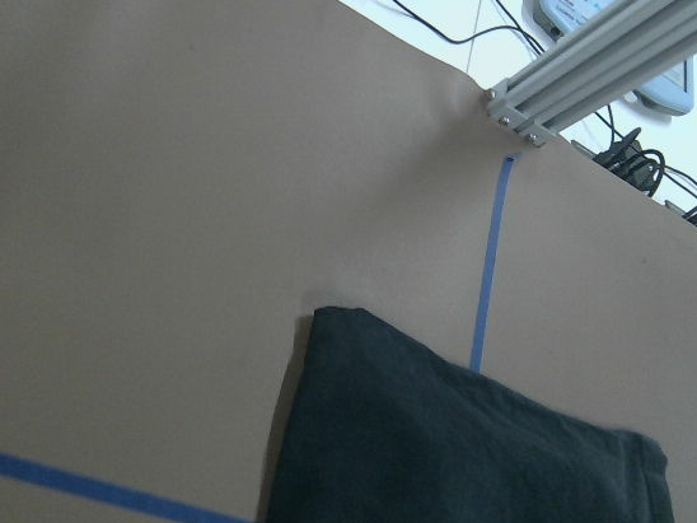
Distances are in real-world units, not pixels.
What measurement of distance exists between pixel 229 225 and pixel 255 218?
19 millimetres

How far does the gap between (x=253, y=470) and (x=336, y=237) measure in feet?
0.537

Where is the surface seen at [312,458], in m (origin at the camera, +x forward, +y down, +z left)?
(0.359, 0.119, 0.022)

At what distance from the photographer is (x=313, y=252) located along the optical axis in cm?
40.7

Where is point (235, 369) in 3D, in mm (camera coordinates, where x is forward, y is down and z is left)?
(358, 65, 68)

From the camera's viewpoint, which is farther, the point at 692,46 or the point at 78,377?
the point at 692,46

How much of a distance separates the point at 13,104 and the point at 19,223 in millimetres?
73

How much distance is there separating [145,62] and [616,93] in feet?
1.169

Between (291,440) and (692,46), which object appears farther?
(692,46)

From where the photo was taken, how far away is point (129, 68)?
37.8 cm

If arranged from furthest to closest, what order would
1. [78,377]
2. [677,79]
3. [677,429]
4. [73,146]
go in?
[677,79], [677,429], [73,146], [78,377]

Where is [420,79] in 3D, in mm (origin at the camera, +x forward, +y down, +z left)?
(504, -156, -61)

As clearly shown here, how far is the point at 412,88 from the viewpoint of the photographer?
0.497 m

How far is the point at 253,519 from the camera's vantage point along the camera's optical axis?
13.34 inches

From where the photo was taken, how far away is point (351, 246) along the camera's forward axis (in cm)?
42.3

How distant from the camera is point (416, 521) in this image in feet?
1.237

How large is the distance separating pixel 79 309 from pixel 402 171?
0.257m

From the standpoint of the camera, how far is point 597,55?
447 mm

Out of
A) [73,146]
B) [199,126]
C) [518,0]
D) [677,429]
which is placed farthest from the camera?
[518,0]

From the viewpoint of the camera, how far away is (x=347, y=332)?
15.46 inches

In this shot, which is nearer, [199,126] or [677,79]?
[199,126]

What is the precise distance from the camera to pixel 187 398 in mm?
339

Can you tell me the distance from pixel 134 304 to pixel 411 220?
21.6 cm
